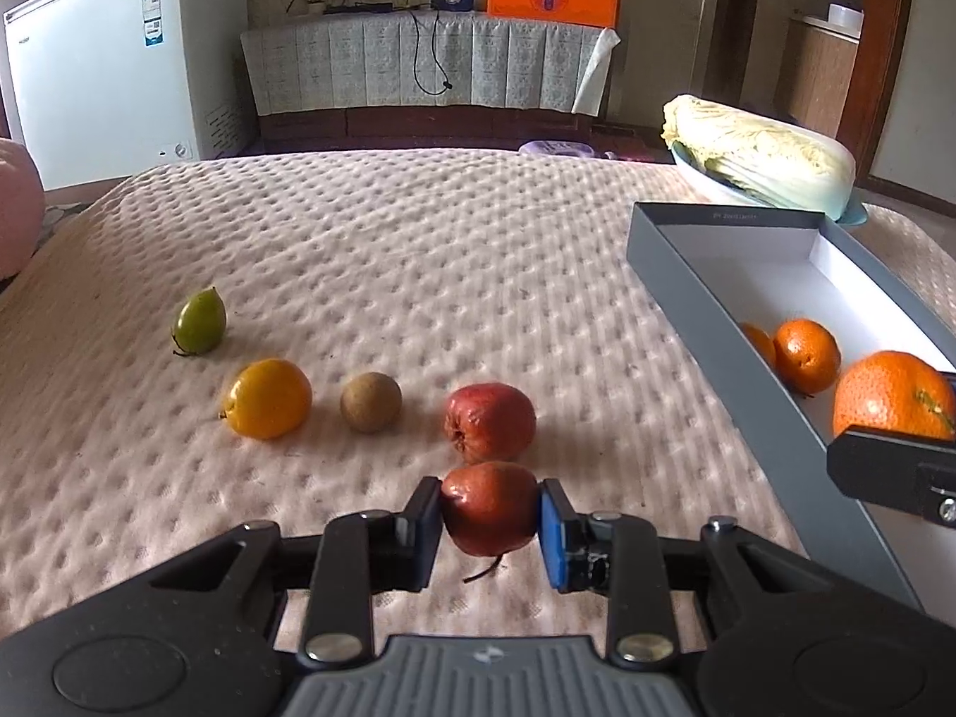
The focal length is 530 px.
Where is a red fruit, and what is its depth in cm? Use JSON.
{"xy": [490, 420], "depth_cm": 19.4}
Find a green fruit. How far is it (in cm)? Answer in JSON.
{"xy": [200, 325], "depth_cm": 24.2}
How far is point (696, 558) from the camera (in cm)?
9.1
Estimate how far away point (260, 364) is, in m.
0.21
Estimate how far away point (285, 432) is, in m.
0.21
